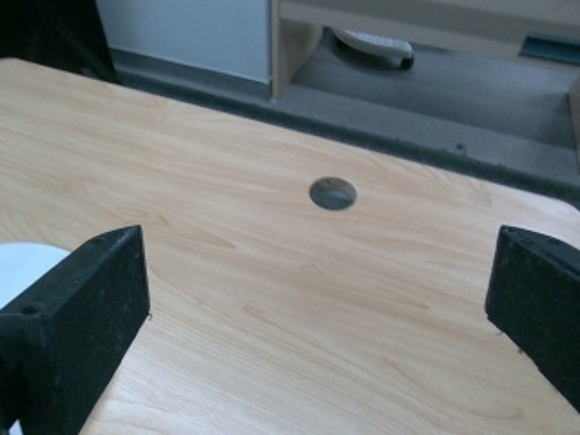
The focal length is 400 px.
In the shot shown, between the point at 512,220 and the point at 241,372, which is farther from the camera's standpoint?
the point at 512,220

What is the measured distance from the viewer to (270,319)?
0.320m

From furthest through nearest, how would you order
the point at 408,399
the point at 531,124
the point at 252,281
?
the point at 531,124 > the point at 252,281 > the point at 408,399

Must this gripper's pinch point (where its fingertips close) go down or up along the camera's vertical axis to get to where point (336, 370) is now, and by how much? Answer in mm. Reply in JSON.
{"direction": "down", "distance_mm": 108}

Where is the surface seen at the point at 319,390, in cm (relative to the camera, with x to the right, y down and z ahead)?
(2.2, 12.5, 28.4)

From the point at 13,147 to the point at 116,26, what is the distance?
56.16 inches

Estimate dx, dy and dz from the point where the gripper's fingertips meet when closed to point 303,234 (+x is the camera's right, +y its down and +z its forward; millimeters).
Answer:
(6, 10, 269)

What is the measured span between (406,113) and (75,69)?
127.9cm

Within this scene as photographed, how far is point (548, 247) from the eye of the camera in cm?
8.2

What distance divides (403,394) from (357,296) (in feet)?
0.275

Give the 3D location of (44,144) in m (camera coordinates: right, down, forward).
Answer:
(-0.289, -0.087, 0.457)

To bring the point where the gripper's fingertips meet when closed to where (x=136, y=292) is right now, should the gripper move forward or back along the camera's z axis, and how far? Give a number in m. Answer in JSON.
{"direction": "back", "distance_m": 0.024}

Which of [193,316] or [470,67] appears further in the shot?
[470,67]

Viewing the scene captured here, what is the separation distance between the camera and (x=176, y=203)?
401 mm

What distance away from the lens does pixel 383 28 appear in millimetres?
1287

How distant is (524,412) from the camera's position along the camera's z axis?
280mm

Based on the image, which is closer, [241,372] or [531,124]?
[241,372]

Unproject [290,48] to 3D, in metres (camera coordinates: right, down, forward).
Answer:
(0.003, -0.683, 1.585)

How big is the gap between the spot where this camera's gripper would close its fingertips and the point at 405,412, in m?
0.222

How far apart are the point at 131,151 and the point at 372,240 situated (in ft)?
0.951

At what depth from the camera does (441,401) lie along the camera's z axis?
283 millimetres

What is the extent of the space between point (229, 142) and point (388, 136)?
3.658 feet

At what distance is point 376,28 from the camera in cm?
129.5

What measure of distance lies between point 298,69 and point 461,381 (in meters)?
1.659

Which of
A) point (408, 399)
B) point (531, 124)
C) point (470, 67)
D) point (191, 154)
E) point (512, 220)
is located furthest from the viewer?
point (470, 67)

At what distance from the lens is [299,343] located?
0.308 metres

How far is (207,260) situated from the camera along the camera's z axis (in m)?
0.357
